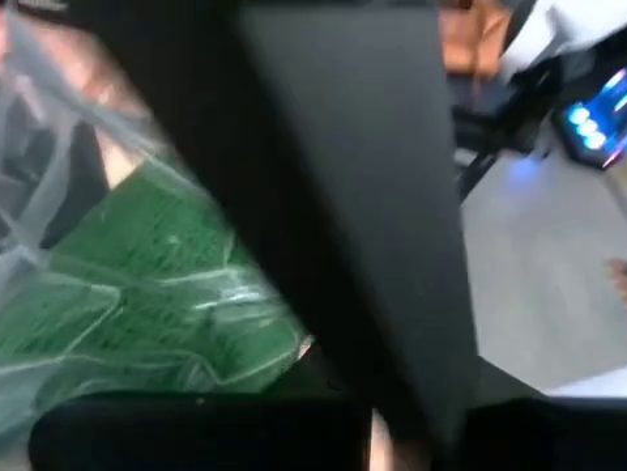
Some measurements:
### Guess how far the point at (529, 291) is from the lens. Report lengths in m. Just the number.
1.537

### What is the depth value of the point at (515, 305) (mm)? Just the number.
1464

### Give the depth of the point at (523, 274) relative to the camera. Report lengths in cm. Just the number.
158.6

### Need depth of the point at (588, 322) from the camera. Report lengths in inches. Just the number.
59.6

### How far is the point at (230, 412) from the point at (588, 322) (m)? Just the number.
1.820

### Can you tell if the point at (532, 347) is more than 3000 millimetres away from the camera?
No.

